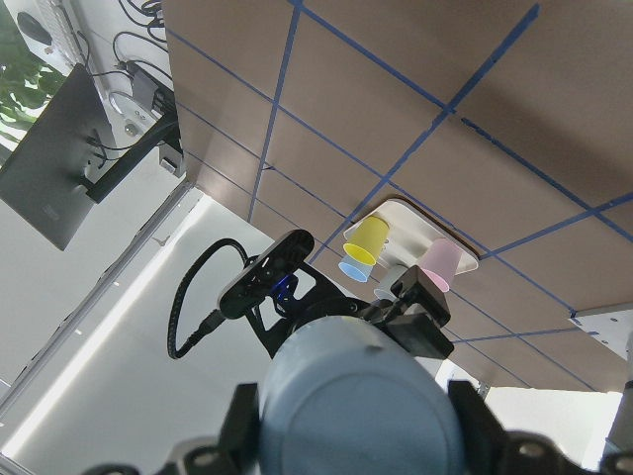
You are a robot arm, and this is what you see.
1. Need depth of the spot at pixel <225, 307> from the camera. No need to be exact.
Depth: 38cm.
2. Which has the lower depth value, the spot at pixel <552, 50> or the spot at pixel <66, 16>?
It's the spot at pixel <552, 50>.
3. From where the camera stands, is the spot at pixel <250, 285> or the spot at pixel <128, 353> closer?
Closer: the spot at pixel <250, 285>
